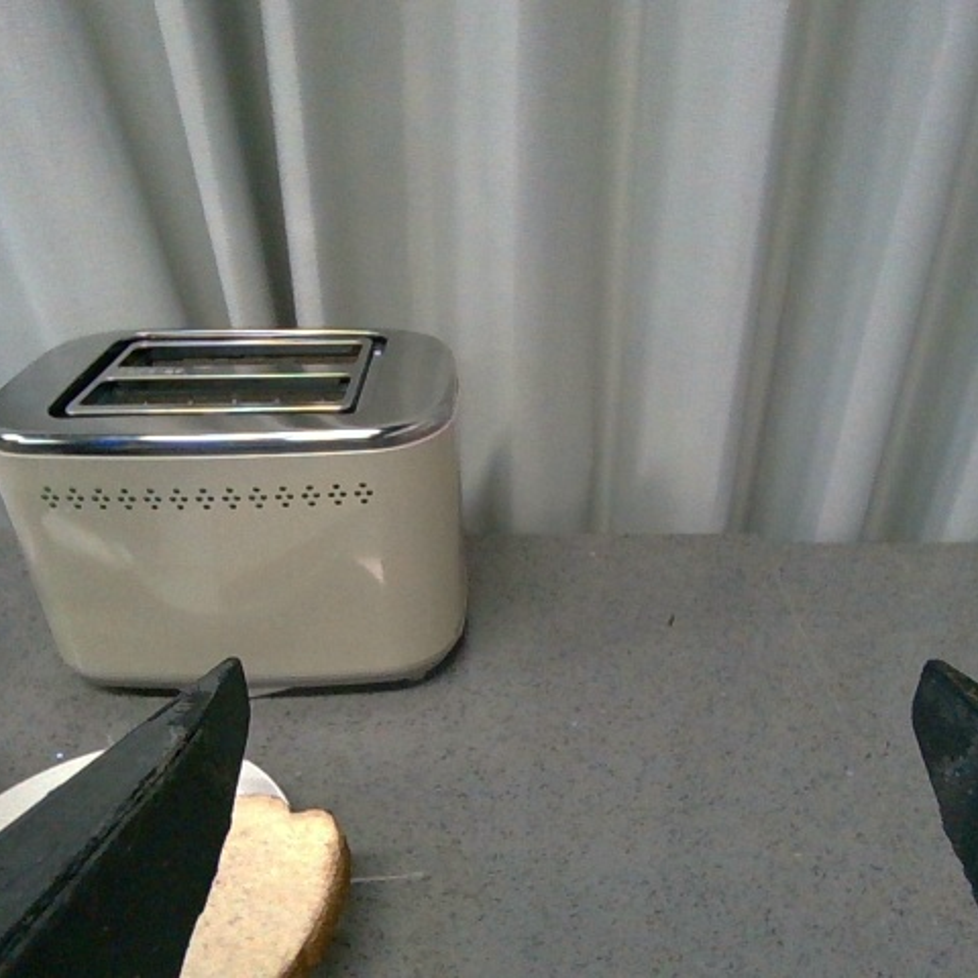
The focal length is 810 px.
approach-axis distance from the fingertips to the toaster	27.7 centimeters
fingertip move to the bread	Left by 10.2 centimeters, down by 25.0 centimeters, forward by 14.5 centimeters
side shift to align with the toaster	Left by 14.7 centimeters
